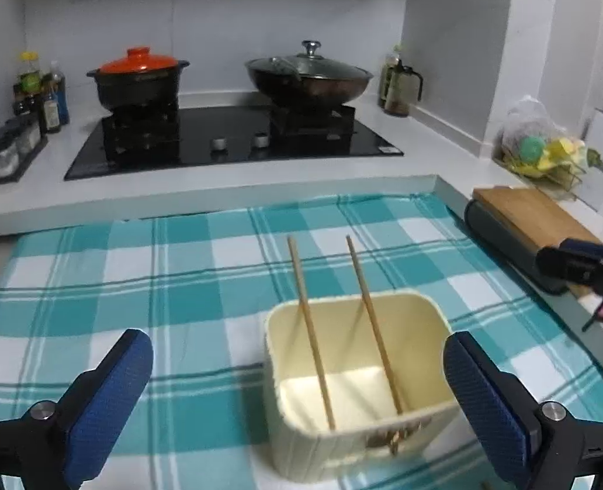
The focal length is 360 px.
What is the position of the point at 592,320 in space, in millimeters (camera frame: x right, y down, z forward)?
(425, 115, 391)

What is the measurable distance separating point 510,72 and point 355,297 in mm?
812

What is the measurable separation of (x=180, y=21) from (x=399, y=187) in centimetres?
78.8

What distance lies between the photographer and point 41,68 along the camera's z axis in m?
0.78

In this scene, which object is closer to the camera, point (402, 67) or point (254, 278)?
point (254, 278)

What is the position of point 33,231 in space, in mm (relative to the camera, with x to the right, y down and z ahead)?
(-492, -21, 528)

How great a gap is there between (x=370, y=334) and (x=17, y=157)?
2.571 ft

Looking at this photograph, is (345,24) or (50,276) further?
(345,24)

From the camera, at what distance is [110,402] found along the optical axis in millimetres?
81

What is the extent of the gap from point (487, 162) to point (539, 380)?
64.6 centimetres

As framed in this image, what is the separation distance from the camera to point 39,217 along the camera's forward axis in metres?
0.52

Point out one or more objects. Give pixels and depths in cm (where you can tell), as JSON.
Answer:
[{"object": "lidded wok", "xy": [308, 79], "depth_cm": 71.5}, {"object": "orange-lidded pot", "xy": [138, 76], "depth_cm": 64.7}, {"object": "cream plastic holder", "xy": [360, 421]}]

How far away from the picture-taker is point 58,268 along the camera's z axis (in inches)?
18.55

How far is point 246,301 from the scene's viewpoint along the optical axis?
1.545 feet

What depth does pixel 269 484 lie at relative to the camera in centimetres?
28.0

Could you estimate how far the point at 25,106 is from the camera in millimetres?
702

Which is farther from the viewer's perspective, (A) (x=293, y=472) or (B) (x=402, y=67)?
(B) (x=402, y=67)

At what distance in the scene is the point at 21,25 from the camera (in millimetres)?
655
